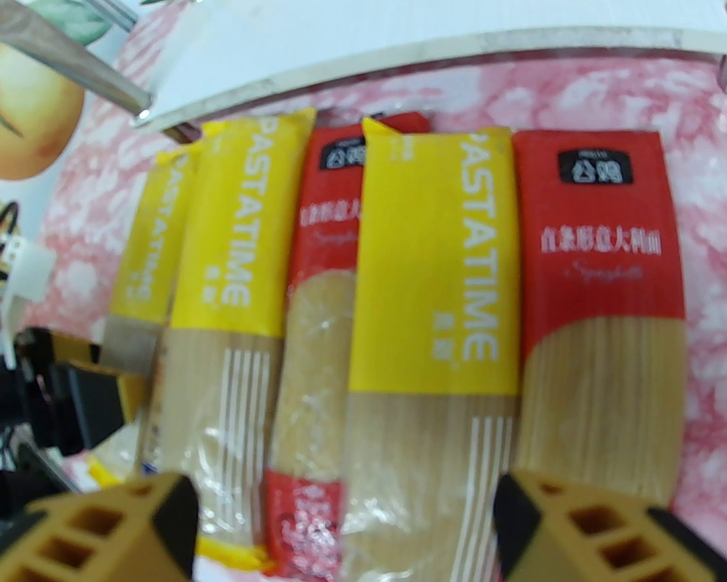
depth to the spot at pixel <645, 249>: 17.6 centimetres
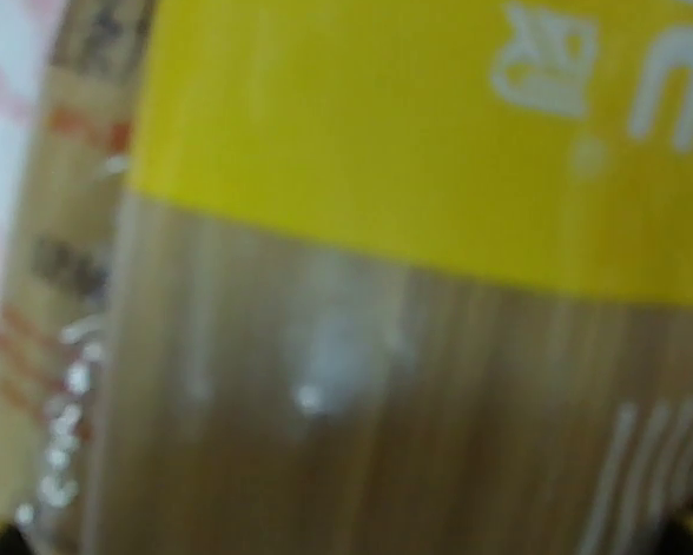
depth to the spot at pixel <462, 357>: 7.4 centimetres
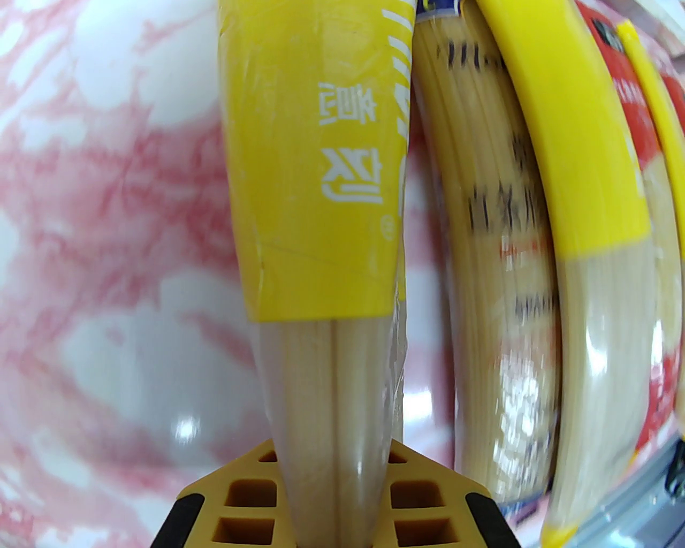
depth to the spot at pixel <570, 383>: 10.4 centimetres
